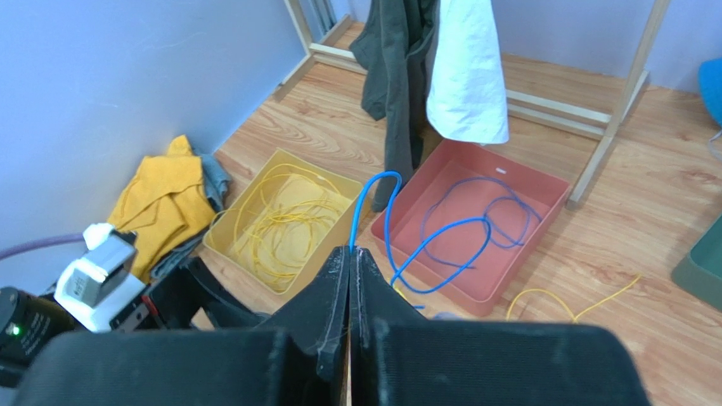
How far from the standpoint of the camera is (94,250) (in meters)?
0.298

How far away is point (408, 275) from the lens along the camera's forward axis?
1.885 feet

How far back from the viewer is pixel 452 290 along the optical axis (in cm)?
49.8

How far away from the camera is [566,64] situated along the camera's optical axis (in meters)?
0.718

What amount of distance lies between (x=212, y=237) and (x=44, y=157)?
1.014 feet

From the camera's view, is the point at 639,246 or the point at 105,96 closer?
the point at 639,246

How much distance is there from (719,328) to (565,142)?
0.990ft

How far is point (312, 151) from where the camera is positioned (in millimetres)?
753

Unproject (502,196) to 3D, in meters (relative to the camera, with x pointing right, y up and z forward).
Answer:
(0.206, 0.009, 0.602)

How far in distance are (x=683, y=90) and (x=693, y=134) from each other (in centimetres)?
8.7

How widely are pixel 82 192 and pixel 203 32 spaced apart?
14.44 inches

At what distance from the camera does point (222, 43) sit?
2.625ft

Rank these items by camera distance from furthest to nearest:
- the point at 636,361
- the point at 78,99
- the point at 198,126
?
1. the point at 198,126
2. the point at 78,99
3. the point at 636,361

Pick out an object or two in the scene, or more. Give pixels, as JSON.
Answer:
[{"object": "thin blue cable", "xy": [359, 209]}]

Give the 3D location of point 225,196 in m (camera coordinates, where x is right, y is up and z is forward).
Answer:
(-0.249, 0.013, 0.743)

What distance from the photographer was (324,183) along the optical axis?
2.233 feet

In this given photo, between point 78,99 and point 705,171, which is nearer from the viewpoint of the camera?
point 705,171

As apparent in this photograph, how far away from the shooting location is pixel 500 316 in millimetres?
515
